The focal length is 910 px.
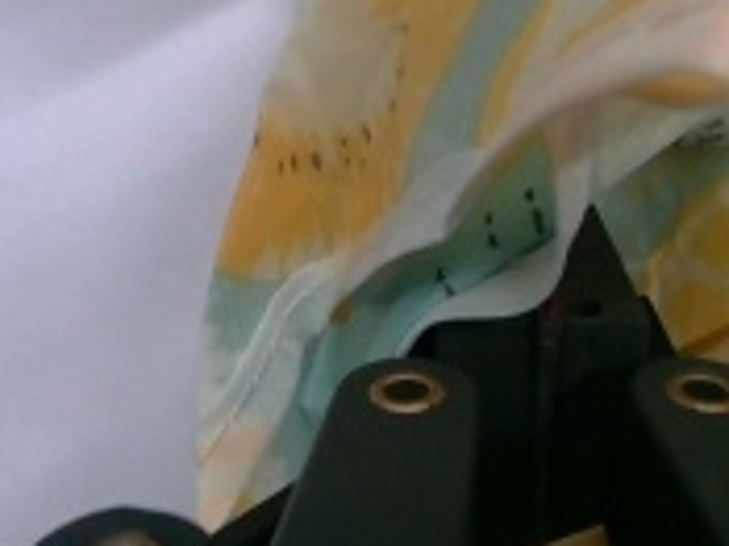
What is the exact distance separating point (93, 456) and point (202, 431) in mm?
21

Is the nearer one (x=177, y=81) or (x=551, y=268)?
(x=551, y=268)

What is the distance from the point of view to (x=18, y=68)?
4.92 inches

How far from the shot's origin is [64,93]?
124 mm

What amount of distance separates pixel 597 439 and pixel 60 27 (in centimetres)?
9.2

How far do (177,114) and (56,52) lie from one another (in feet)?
0.07

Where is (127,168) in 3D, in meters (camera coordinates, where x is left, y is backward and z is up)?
(0.031, -0.120, 0.014)

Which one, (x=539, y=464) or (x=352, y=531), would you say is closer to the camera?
(x=352, y=531)

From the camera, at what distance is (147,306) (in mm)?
115

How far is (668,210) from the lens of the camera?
9.1cm

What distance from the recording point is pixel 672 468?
0.06 meters

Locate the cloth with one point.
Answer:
(693, 52)

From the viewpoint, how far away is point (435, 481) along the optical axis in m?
0.06

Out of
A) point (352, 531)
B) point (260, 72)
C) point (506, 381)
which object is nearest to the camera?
point (352, 531)

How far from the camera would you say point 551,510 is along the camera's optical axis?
8.2 centimetres

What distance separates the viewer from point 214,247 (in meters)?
0.11

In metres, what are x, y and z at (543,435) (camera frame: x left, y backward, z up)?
(-0.016, -0.082, -0.015)
